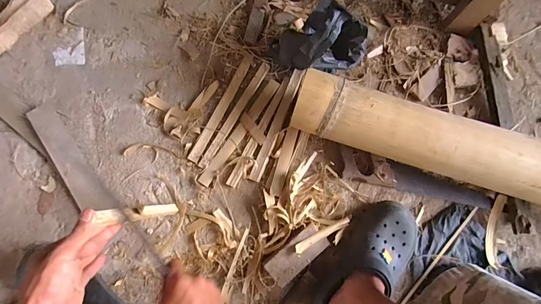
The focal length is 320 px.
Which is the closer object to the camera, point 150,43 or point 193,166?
point 193,166

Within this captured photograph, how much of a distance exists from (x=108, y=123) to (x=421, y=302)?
68.3cm

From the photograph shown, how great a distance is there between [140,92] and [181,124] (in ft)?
0.394

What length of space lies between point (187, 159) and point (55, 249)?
347 mm

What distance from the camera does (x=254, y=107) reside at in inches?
27.80

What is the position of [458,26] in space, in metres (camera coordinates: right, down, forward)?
(0.434, -0.289, 0.743)

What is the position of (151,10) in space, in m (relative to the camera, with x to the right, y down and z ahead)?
(-0.289, -0.343, 0.778)

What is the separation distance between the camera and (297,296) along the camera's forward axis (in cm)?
64.9

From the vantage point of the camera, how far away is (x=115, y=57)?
0.739 metres

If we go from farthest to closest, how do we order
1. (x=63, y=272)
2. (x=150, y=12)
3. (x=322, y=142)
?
(x=150, y=12), (x=322, y=142), (x=63, y=272)

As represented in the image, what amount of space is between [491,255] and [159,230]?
0.677 meters

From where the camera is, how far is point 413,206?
2.281 ft

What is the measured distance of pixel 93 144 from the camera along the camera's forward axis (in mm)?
684

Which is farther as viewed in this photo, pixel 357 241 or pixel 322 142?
pixel 322 142

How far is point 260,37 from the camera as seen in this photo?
74.0 cm

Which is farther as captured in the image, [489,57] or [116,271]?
[489,57]

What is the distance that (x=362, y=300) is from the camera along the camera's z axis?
54.4 cm

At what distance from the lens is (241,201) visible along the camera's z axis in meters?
0.667

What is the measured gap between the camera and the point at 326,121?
583 millimetres

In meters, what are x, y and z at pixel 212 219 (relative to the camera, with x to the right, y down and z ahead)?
(-0.116, 0.137, 0.650)

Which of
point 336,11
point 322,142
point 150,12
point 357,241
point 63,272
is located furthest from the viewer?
point 150,12

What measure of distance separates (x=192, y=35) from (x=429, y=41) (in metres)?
0.562

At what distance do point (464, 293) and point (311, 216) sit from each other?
0.284m
